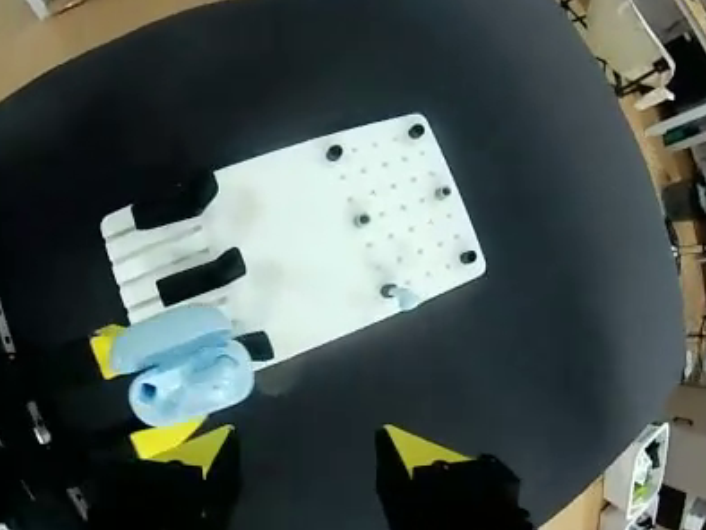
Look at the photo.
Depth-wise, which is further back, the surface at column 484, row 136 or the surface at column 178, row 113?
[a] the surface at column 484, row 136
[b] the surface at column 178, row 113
a
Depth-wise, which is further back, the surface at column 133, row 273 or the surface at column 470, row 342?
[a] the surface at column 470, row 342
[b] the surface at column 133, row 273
a
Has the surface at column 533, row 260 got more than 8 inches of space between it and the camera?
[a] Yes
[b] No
a
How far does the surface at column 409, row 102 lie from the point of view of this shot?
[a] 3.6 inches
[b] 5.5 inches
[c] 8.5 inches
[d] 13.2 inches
d
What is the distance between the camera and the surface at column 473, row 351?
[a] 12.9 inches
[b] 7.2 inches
a
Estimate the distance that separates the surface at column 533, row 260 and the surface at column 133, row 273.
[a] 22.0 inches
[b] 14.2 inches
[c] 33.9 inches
b
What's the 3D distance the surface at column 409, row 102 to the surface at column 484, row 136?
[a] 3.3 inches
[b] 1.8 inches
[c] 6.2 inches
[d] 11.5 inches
a
